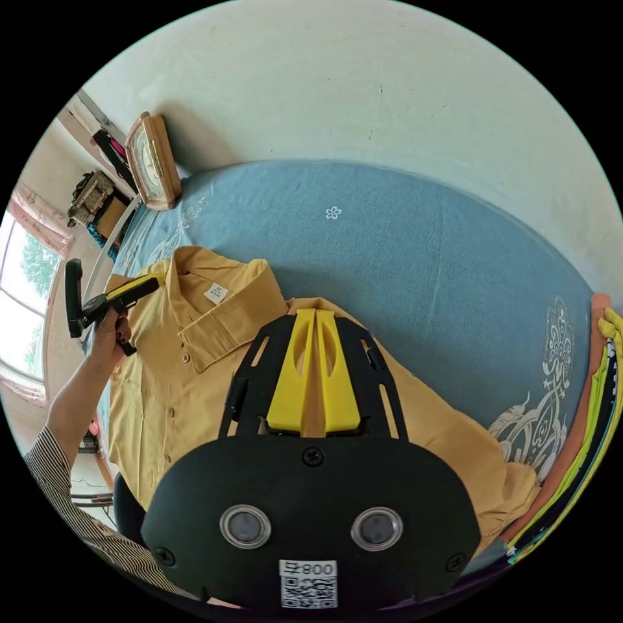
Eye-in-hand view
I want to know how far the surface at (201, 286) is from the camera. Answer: The surface at (201, 286) lies at roughly 0.289 m from the camera.
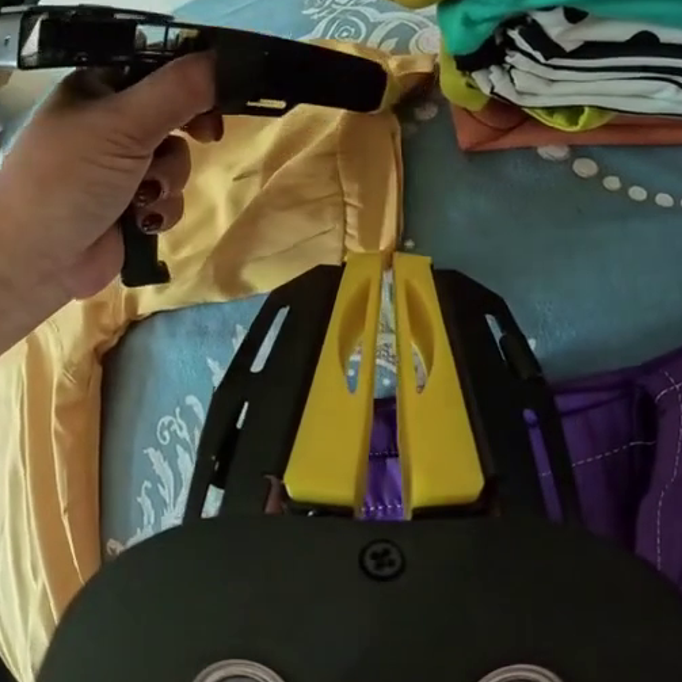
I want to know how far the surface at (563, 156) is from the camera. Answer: The surface at (563, 156) lies at roughly 0.207 m from the camera.
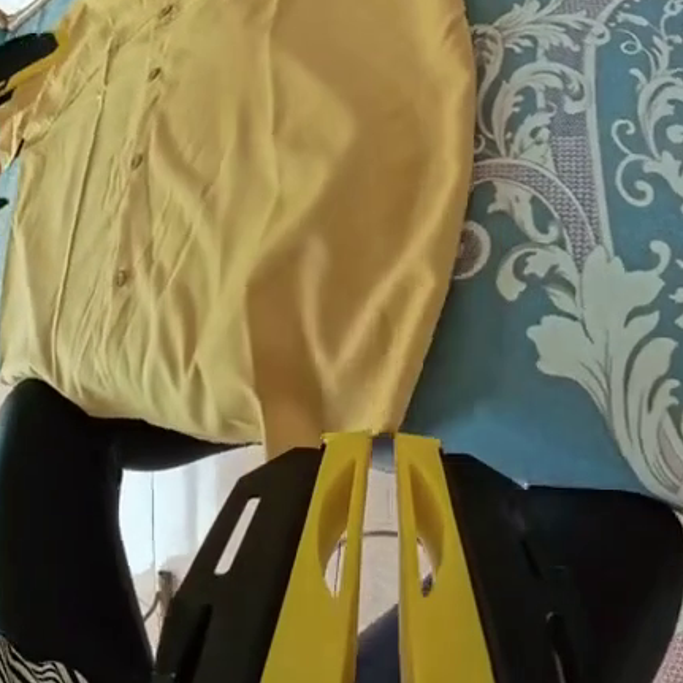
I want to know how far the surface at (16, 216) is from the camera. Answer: The surface at (16, 216) lies at roughly 0.605 m from the camera.
